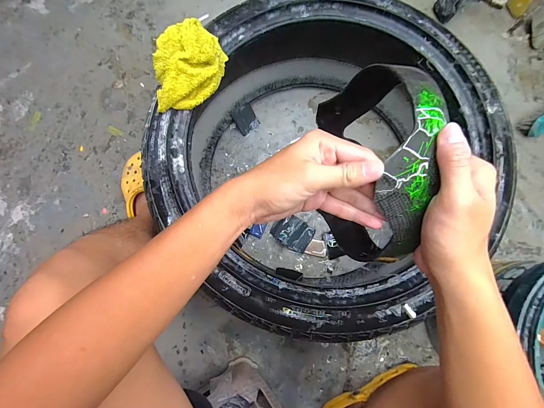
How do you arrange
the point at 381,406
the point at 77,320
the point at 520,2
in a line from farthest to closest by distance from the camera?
the point at 520,2, the point at 381,406, the point at 77,320

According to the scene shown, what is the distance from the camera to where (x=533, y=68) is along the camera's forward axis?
81.4cm

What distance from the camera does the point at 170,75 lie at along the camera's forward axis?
0.45 m

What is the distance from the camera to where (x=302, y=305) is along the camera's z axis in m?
0.44

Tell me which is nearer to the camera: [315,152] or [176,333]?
[315,152]

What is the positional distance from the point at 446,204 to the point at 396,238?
0.184 feet

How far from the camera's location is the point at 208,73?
483 millimetres

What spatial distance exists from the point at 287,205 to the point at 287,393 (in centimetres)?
59.9

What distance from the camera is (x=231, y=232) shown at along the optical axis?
0.23 meters

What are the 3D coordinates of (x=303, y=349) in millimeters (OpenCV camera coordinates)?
(75, 343, 649)

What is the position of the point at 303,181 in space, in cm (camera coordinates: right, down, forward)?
(2.5, -1.7, 21.4)

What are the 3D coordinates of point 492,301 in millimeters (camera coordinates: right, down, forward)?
(160, 72, 204)

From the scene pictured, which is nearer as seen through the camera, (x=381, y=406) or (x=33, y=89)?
(x=381, y=406)

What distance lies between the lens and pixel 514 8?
0.83 metres

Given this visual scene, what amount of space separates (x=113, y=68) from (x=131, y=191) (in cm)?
40.0

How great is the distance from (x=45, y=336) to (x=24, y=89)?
90.4 cm

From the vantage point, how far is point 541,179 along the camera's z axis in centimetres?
74.1

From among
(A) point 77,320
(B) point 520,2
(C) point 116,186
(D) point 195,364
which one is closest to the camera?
(A) point 77,320

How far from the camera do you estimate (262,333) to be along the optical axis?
662 millimetres

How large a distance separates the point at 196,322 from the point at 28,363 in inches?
20.57

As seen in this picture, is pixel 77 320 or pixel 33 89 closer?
pixel 77 320

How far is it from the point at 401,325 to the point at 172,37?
605 mm

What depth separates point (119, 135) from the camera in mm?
763
